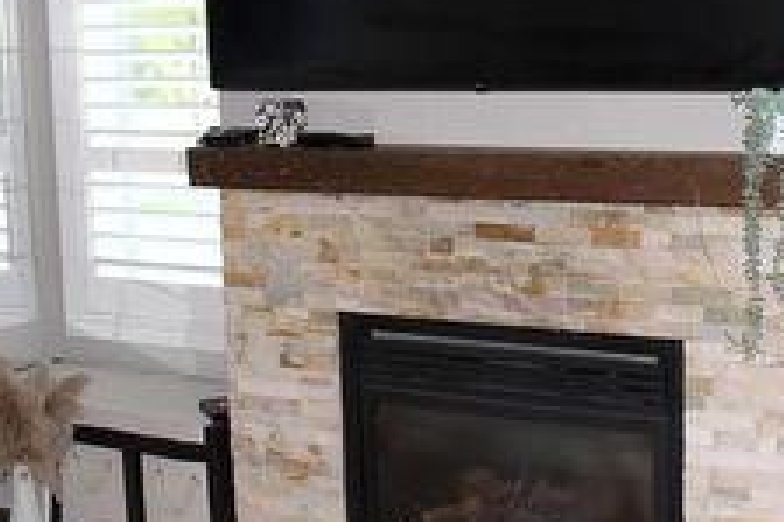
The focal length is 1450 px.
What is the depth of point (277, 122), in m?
3.79
